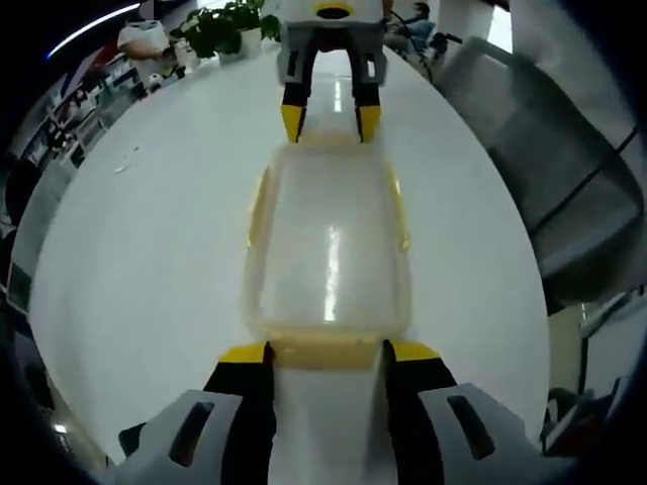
[request] How far are the white tabletop at column 152, row 263 and point column 192, row 94 from each other (cm)? Digits only.
[reply] 47.5
[request] Need depth of the white tabletop at column 152, row 263 from the camera. Use cm. Digits only.
[reply] 15.2
[request] What's the distance from my viewpoint to point column 259, row 308 (cm)? Digits only.
[reply] 13.6
[request] How much farther into the scene does point column 338, row 129 lie than point column 279, row 290 (cm)? Digits only.
[reply] 8.5
[request] What is the Euclidean distance between point column 338, row 129 and point column 404, row 127 (cm)? Digits only.
[reply] 8.7
[request] How far from the camera would you say point column 311, row 328 is (cm)? Digits only.
[reply] 12.9
